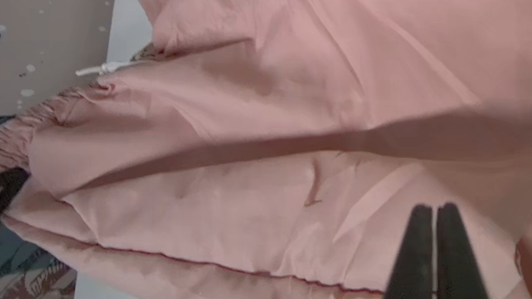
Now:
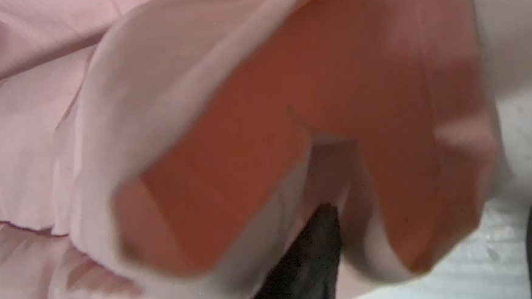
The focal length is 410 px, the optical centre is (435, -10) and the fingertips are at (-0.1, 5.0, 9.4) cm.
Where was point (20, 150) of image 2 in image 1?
[249, 215]
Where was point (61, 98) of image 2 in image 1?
[293, 186]
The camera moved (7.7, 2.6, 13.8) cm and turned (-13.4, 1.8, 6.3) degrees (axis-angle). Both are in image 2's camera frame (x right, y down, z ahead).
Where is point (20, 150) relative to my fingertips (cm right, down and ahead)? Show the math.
In image 1: (249, 215)
Lens distortion: small
Without the rotation = (249, 215) rotated by (13.4, -1.8, -6.3) degrees = (271, 122)
Disparity in x = 271 - 20 = 251 px
Pixels from centre = 271 - 435 = -164 px
Depth = (focal length · move right - pixels from centre · move ahead) / disparity = (410 · 7.7 - (-164) · 13.8) / 251 = (3157 - (-2263.2)) / 251 = 5420.2 / 251 = 21.6 cm
Right of the camera ≈ -21.9 cm
Down from the camera ≈ 7.9 cm
From the fingertips = (right, down, depth) - fingertips = (-21.9, 7.9, 21.6) - (-0.1, 5.0, 9.4) = (-21.8, 2.9, 12.2) cm
Is that point where the fingertips would close? no
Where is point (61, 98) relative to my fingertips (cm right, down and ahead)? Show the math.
In image 1: (293, 186)
Lens distortion: small
Without the rotation = (293, 186) rotated by (13.4, -1.8, -6.3) degrees = (306, 93)
Disparity in x = 306 - 61 = 245 px
Pixels from centre = 306 - 435 = -129 px
Depth = (focal length · move right - pixels from centre · move ahead) / disparity = (410 · 7.7 - (-129) · 13.8) / 245 = (3157 - (-1780.2)) / 245 = 4937.2 / 245 = 20.2 cm
Right of the camera ≈ -18.5 cm
Down from the camera ≈ 5.0 cm
From the fingertips = (right, down, depth) - fingertips = (-18.5, 5.0, 20.2) - (-0.1, 5.0, 9.4) = (-18.4, 0.0, 10.8) cm
Is that point where the fingertips would close? no
